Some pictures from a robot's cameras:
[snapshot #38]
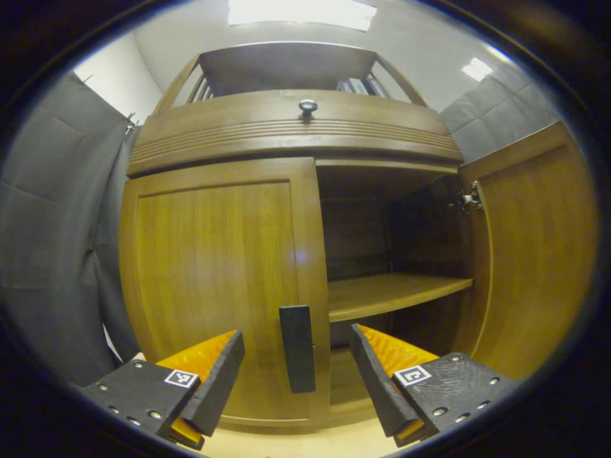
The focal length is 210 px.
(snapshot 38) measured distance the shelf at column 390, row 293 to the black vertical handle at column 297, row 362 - 20 centimetres.
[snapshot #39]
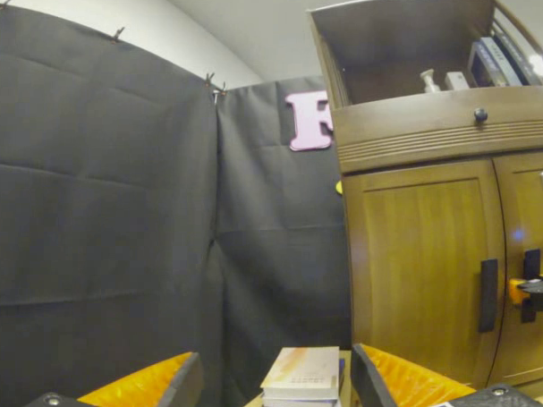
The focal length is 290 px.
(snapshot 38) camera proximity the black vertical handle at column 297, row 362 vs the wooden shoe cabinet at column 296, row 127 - The black vertical handle.
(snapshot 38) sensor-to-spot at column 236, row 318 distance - 22 centimetres.
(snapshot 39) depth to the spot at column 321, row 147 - 125 centimetres.
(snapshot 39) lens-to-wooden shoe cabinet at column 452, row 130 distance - 45 centimetres.
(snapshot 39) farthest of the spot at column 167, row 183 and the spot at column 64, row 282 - The spot at column 167, row 183.
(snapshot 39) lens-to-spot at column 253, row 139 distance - 132 centimetres.
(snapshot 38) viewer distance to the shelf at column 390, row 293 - 31 centimetres.
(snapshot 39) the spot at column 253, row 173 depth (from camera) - 126 centimetres.
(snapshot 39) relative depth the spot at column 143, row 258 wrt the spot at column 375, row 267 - 35 centimetres.
